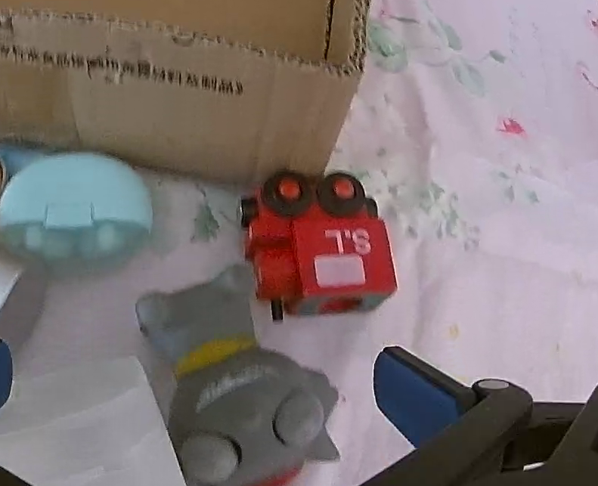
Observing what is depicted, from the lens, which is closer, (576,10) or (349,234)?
(349,234)

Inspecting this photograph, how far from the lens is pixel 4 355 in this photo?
11.3 centimetres

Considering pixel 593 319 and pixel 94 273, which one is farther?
pixel 593 319

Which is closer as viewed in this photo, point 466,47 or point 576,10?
point 466,47

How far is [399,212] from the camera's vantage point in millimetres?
242

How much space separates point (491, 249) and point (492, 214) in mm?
19

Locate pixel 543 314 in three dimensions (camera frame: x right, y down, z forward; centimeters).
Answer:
(11.1, 3.2, 23.6)

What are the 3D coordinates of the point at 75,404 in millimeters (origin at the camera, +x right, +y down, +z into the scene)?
(-75, 57, 178)

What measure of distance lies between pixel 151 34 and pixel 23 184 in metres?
0.079

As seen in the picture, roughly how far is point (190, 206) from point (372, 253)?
0.075 meters

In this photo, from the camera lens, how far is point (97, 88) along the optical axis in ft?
0.580

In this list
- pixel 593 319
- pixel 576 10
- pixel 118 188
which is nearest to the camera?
pixel 118 188

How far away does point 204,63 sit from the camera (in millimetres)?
164

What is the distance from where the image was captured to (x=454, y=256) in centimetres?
23.9

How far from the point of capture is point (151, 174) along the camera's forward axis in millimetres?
223

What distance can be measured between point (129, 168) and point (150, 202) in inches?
0.73

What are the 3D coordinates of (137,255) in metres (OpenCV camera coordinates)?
(-0.061, 0.005, 0.207)

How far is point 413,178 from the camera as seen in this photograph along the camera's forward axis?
0.827 ft

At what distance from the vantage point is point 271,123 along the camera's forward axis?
7.31 inches

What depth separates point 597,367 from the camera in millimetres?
230

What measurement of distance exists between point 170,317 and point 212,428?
0.036 metres

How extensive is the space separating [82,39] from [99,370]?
0.113 m

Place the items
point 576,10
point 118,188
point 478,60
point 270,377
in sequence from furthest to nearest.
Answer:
1. point 576,10
2. point 478,60
3. point 118,188
4. point 270,377
